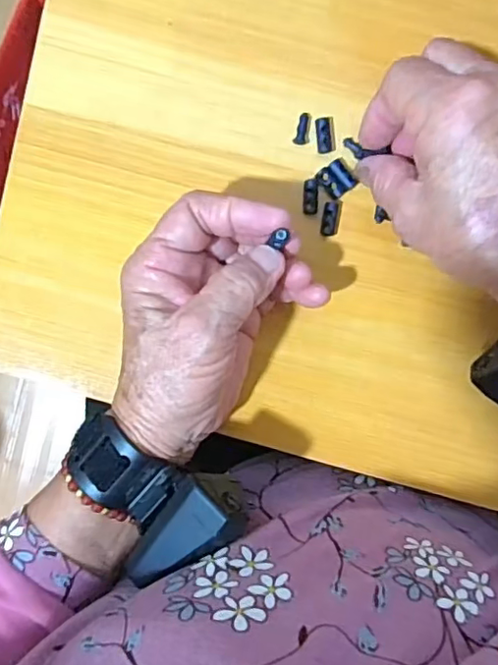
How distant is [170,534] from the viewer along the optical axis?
27.4 cm

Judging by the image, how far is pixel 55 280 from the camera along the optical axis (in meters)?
0.34

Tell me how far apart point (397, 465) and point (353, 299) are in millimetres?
102

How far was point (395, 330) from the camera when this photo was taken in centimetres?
33.9

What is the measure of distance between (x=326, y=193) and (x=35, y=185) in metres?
0.17

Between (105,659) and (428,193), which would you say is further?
(428,193)

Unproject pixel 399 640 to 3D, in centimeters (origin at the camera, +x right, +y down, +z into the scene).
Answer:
(6.3, 13.0, 23.8)

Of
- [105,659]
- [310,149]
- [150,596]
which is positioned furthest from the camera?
[310,149]

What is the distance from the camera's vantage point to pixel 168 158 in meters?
0.34

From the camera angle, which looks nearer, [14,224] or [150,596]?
[150,596]

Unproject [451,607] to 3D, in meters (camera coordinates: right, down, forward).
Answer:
(0.091, 0.124, 0.257)

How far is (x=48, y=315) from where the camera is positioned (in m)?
0.34

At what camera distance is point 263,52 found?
331mm

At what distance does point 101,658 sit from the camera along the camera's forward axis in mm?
225

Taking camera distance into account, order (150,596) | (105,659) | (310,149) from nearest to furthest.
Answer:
(105,659) → (150,596) → (310,149)

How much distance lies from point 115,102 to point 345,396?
216mm

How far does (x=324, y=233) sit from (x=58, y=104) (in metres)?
0.17

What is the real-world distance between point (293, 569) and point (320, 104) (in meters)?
0.25

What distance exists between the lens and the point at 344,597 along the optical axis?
252mm

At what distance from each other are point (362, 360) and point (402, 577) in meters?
0.12

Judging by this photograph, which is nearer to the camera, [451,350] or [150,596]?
[150,596]

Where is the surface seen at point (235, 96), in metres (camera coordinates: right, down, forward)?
(-0.008, -0.133, 0.334)

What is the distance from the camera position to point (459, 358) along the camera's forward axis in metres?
0.34
